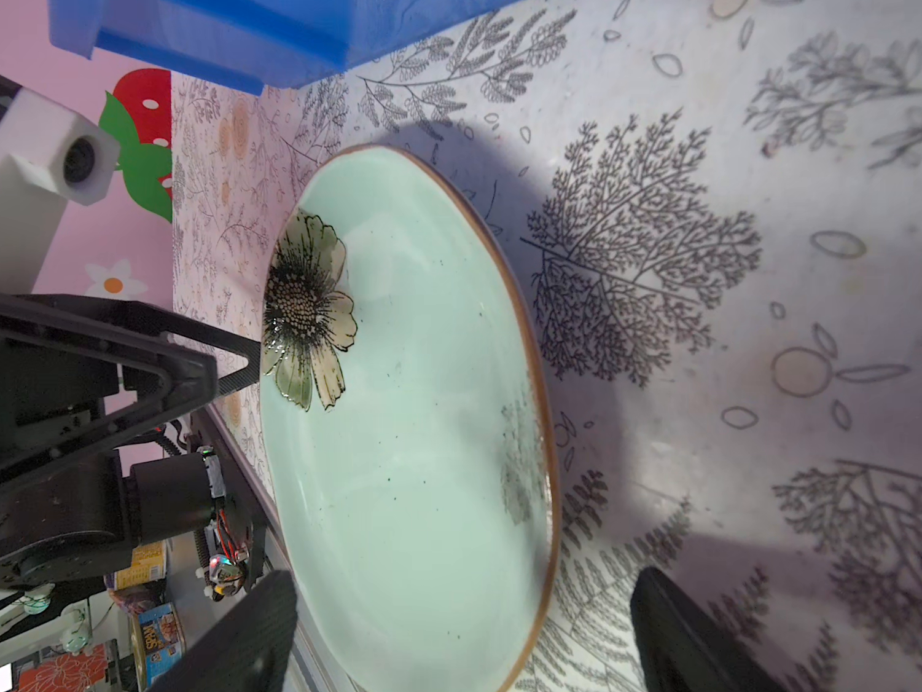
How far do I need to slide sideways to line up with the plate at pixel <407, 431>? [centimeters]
Left 2.1 cm.
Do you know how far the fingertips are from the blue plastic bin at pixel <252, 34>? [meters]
0.181 m.
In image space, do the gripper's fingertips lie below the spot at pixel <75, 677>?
No.
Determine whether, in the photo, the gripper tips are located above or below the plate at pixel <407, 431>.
Below.
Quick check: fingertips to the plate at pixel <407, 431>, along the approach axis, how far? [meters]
0.072 m.
